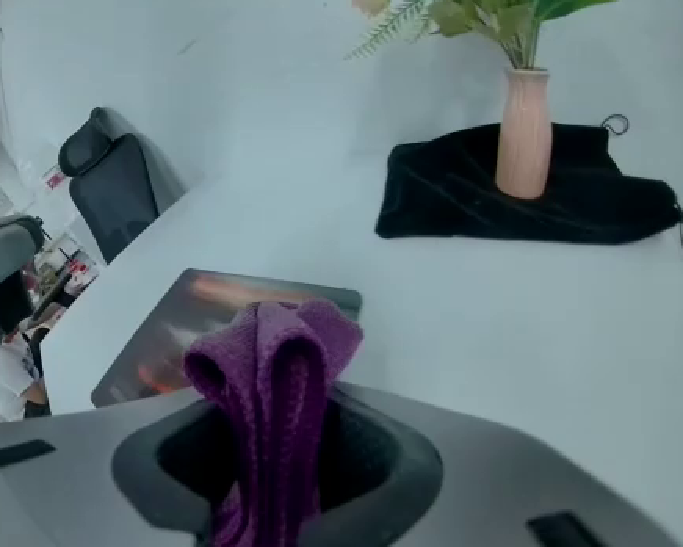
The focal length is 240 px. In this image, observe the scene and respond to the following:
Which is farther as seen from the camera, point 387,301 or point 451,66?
point 451,66

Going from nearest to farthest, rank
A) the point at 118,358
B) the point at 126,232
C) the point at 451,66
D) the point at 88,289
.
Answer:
1. the point at 118,358
2. the point at 451,66
3. the point at 88,289
4. the point at 126,232

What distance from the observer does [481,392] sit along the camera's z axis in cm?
13.8

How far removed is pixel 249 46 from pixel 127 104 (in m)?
0.49

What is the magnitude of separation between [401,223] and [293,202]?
172 mm

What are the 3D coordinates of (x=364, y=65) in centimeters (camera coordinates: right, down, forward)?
(4.9, -31.0, 28.8)

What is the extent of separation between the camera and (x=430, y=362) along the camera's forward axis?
15.8 centimetres

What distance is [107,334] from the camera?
0.739ft

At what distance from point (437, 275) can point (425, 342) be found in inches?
2.47

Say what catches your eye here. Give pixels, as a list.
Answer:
- cloth [270, 391]

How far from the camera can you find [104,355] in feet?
0.66

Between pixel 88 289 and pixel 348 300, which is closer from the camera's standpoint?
pixel 348 300

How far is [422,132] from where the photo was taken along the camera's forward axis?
349mm

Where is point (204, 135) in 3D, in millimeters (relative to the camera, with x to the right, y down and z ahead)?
(-327, -346, 464)

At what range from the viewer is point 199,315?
21.6 centimetres

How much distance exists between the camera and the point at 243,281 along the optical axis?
0.778 ft

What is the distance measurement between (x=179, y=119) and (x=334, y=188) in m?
0.49

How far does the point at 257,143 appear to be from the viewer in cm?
45.1
